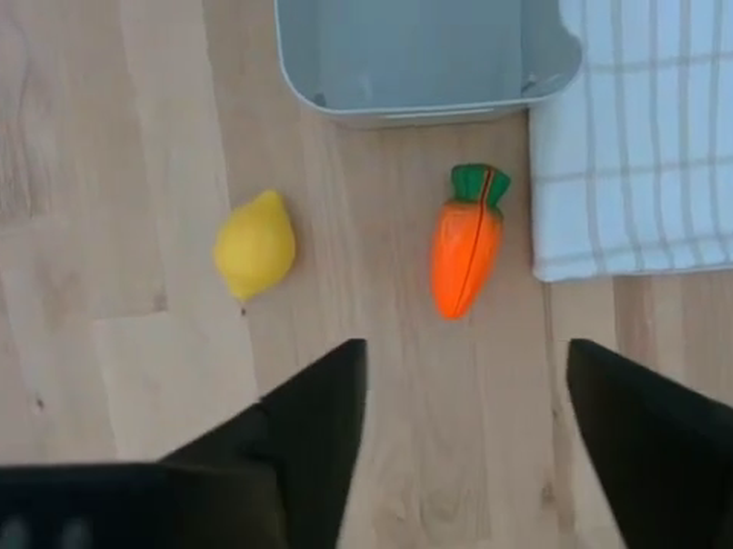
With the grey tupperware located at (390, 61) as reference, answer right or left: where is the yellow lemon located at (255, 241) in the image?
left
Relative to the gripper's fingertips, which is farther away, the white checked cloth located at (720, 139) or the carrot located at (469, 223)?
the white checked cloth
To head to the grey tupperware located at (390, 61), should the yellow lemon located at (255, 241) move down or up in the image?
up
